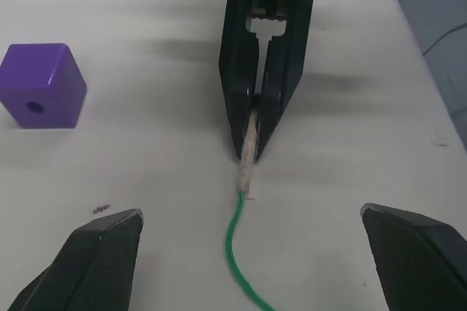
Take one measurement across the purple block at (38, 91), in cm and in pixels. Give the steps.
Physical span ≈ 3.8 cm
Endpoints: (38, 44), (39, 128)
Apparent span = √((39 − 38)² + (128 − 44)²) = 84 px
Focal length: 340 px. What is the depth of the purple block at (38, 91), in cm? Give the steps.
Depth = focal length × physical span / apparent span = 340 × 3.8 / 84 = 15.4 cm
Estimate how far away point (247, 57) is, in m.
0.140
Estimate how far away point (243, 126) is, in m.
0.138
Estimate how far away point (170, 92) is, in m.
0.174
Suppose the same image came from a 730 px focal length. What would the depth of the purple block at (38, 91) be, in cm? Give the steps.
Depth = focal length × physical span / apparent span = 730 × 3.8 / 84 = 33.0 cm
